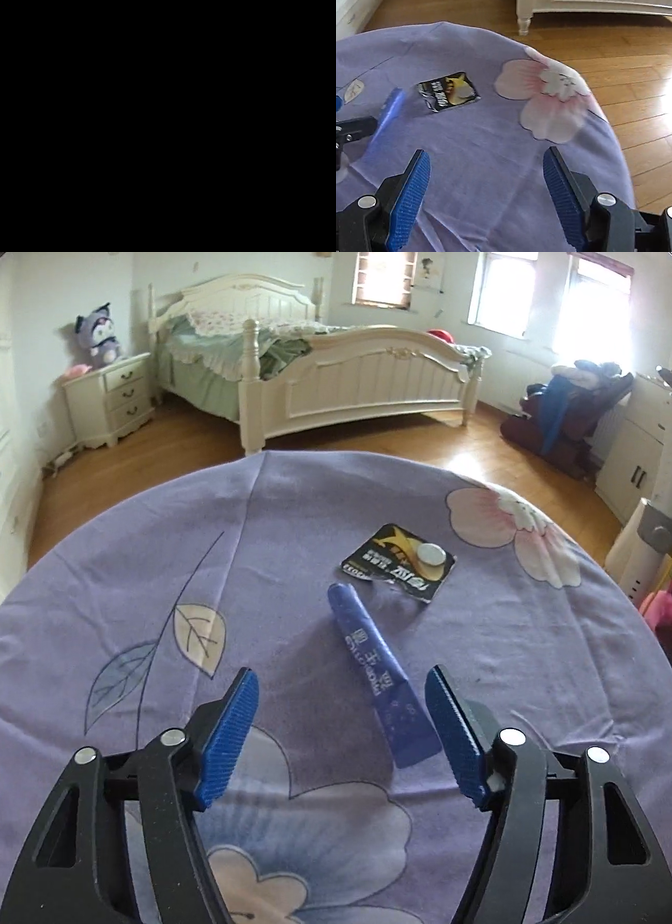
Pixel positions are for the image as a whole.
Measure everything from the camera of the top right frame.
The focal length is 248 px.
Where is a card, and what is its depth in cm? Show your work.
Position in the image: (450, 91)
Endpoints: (422, 99), (473, 85)
Size in pixels = sqrt((473 - 422)**2 + (99 - 85)**2) = 53 px
Physical size ~ 6.1 cm
Distance from the camera = focal length * physical size / size in pixels = 248 * 6.1 / 53 = 28.5 cm
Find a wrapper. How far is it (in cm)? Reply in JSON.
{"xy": [389, 113], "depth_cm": 25.2}
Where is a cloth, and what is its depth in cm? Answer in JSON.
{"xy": [492, 226], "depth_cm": 16.6}
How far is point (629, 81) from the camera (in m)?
1.151
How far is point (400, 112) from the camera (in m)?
0.266
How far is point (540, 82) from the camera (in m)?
0.274
